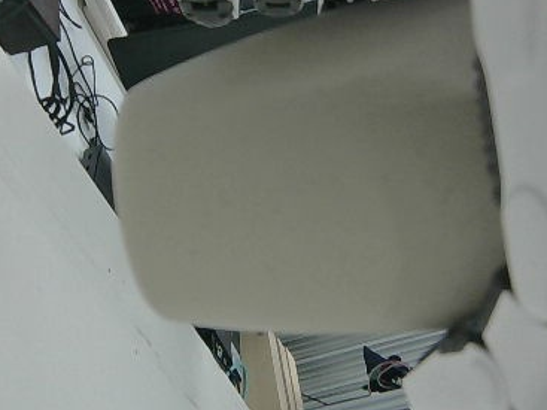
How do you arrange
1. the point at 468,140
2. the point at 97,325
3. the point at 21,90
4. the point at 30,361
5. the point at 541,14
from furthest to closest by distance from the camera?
the point at 97,325 → the point at 21,90 → the point at 30,361 → the point at 468,140 → the point at 541,14

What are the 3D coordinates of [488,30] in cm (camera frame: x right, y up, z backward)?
(2.5, 2.1, -8.0)

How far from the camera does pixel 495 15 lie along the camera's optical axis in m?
0.078

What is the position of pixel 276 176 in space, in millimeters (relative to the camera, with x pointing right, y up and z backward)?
(0, 5, -112)

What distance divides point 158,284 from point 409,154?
0.051m

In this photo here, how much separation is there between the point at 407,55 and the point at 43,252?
0.605 metres

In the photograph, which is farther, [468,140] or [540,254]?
[468,140]

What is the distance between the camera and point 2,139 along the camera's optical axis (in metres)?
0.623

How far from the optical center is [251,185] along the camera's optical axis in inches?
4.46

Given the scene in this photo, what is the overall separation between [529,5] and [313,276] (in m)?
0.056

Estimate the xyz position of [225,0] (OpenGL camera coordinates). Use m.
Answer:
(-0.011, 0.046, -0.151)

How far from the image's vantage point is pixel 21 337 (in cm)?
58.2

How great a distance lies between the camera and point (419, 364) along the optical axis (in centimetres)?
12.4

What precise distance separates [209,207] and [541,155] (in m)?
0.057

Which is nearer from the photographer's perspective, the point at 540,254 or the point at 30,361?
the point at 540,254

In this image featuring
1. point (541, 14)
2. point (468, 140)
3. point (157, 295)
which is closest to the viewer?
point (541, 14)

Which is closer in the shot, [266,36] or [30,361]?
[266,36]

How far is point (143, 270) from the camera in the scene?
4.96 inches

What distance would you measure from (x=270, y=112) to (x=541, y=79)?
46mm

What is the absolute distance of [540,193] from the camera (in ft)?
0.263

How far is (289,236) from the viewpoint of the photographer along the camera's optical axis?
0.113m

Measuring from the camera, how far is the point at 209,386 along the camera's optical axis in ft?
3.688

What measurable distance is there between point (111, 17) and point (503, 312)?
4.437ft
